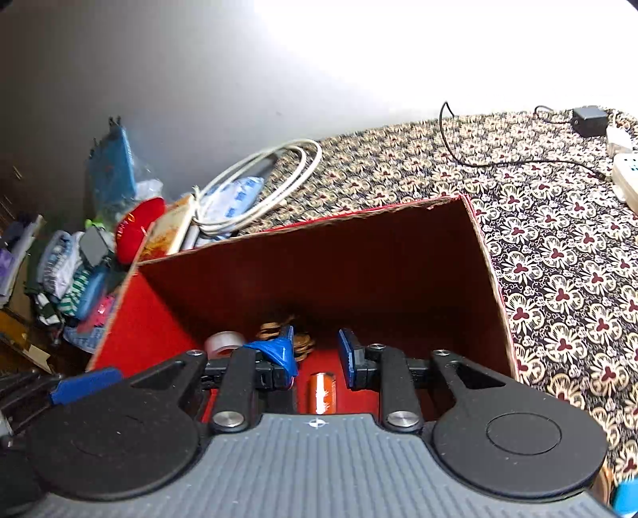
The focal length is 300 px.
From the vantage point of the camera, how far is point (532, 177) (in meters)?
0.292

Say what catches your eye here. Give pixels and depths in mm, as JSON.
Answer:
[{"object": "orange cylinder", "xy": [321, 393], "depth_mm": 221}, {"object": "red cardboard box", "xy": [399, 255], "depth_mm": 193}]

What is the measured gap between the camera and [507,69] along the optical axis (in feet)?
1.123

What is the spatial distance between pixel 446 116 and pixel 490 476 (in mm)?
539

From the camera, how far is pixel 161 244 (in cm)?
45.1

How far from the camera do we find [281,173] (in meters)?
0.506

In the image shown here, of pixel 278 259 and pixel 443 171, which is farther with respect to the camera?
pixel 443 171

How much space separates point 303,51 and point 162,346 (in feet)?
1.593

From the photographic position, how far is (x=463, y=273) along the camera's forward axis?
17.8cm

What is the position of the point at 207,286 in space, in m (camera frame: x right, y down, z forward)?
(-0.100, 0.023, 0.249)

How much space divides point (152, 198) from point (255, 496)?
0.716 meters

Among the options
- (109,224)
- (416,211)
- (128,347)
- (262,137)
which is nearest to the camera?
(416,211)

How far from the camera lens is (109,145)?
581 millimetres

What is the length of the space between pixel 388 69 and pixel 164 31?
44.2 centimetres

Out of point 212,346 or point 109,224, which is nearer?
point 212,346

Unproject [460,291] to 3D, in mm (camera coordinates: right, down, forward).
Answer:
(104, 22, 202)

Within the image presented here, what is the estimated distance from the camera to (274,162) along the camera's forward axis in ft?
2.002

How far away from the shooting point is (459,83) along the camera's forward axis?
39.3cm
